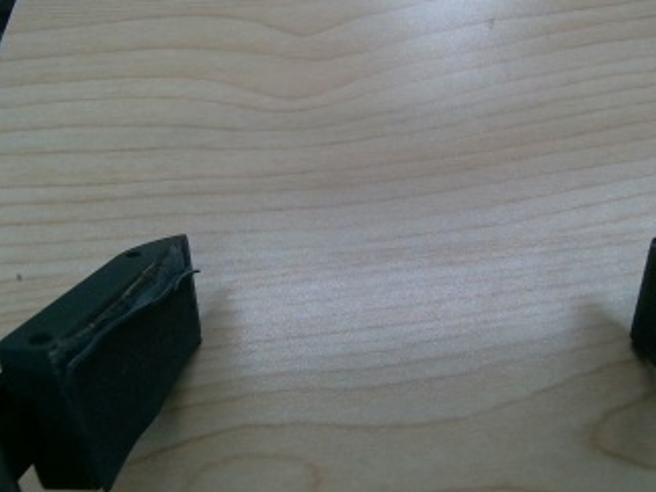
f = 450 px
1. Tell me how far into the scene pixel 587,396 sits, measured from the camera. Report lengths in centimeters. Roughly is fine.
About 8 cm.
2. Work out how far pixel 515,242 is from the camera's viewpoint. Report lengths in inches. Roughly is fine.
Around 4 in.
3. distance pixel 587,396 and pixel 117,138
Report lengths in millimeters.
It's about 127 mm.
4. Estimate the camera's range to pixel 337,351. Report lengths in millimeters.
The depth is 92 mm.
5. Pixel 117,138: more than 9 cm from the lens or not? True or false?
True
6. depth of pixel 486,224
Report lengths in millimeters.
Somewhere near 101 mm.
